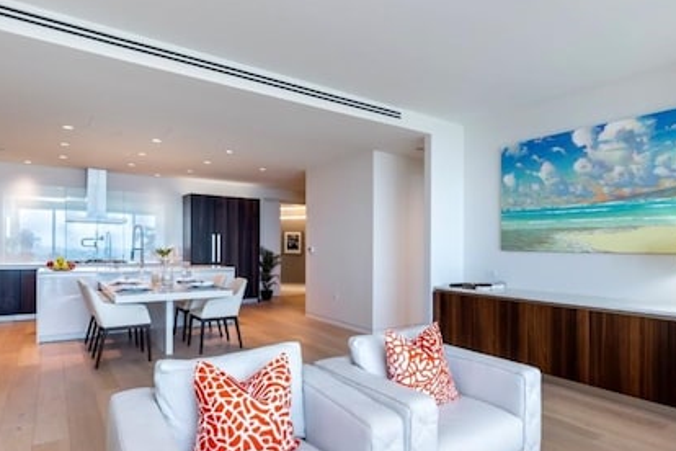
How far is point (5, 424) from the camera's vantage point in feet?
10.0

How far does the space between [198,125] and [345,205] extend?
237cm

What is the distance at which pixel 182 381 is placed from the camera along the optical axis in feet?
5.76

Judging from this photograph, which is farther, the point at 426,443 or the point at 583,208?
the point at 583,208

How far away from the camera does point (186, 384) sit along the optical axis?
176 cm

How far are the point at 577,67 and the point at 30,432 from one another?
4835 millimetres

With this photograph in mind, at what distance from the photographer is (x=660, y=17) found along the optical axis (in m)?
2.85

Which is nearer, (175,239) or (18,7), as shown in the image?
(18,7)

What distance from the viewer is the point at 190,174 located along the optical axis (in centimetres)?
878

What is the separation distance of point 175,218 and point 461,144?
6231 millimetres

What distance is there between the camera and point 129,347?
5.33m

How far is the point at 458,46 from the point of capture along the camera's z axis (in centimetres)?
341

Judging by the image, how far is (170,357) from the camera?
4.83m

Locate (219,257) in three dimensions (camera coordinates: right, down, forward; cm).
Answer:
(-234, 69, 919)

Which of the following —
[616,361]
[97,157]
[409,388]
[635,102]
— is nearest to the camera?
[409,388]

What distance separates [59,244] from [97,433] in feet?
21.3

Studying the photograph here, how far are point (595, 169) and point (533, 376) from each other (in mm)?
2680

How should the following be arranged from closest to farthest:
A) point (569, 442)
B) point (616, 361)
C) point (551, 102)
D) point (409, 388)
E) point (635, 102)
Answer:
1. point (409, 388)
2. point (569, 442)
3. point (616, 361)
4. point (635, 102)
5. point (551, 102)

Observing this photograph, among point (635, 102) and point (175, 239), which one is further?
point (175, 239)

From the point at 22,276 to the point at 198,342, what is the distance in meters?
3.70

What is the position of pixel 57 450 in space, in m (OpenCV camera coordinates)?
(-1.62, 1.32, 2.65)

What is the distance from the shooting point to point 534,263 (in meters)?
4.46

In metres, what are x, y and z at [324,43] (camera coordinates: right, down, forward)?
(-0.08, -1.34, 3.46)
